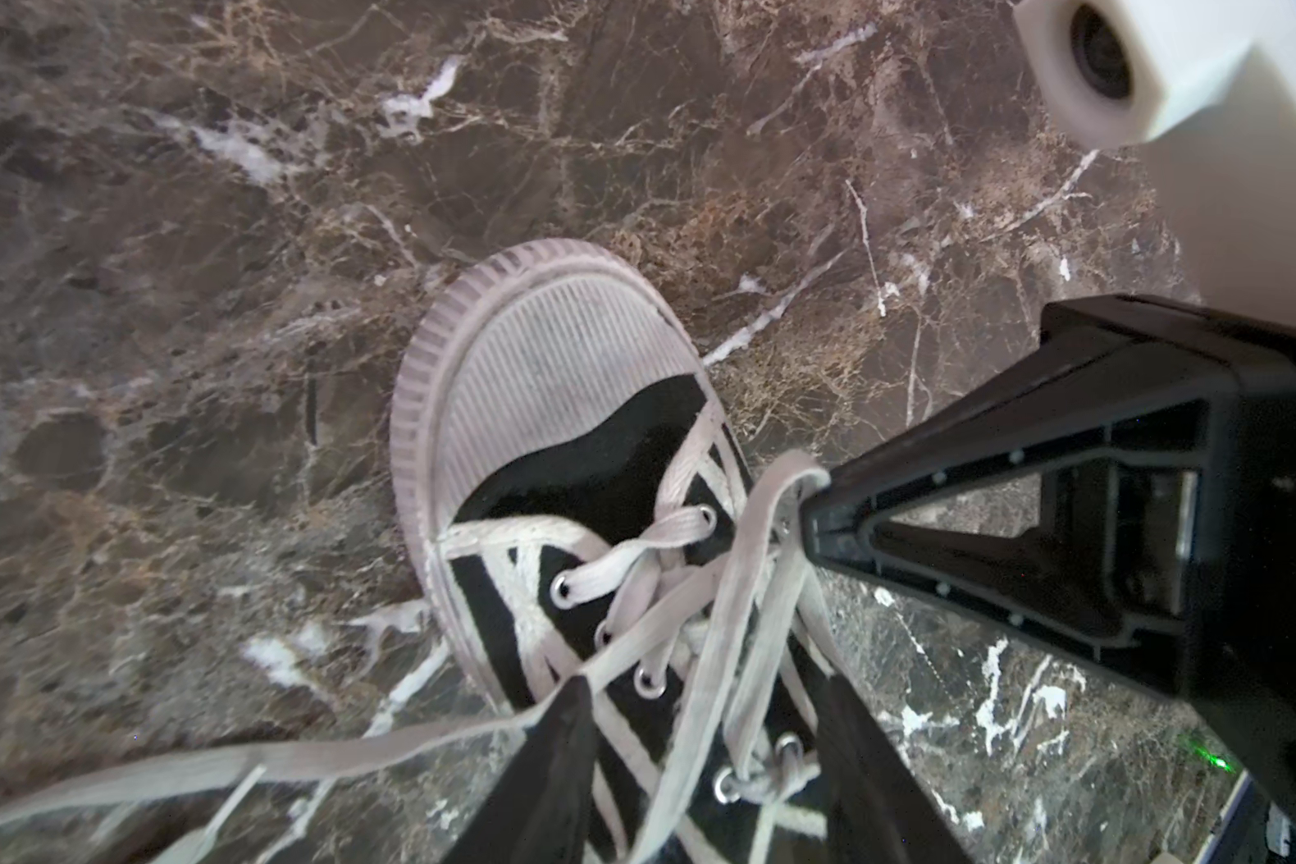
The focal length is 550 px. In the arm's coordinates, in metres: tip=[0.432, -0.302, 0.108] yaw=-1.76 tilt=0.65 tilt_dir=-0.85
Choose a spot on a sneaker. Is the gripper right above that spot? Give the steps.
Sneaker: at (606, 559)
Spot straight below the gripper: (613, 617)
Error right in the image ≈ -0.002 m
Error up in the image ≈ 0.014 m
Image right, in the arm's axes = (cos(yaw), sin(yaw)) = (cos(-1.76), sin(-1.76)) = (-0.188, -0.982)
Image up, in the arm's axes = (-sin(yaw), cos(yaw)) = (0.982, -0.188)
Move = error right × image right + error up × image up = -0.002 × (-0.188, -0.982) + 0.014 × (0.982, -0.188) = (0.014, -0.001) m
Goal = tip + move = (0.432, -0.302) + (0.014, -0.001) = (0.446, -0.303) m
Length of the move = √(0.014² + (-0.001)²) = 0.014 m
Lined up (within 0.02 m)? 0.014 < 0.02, so yes
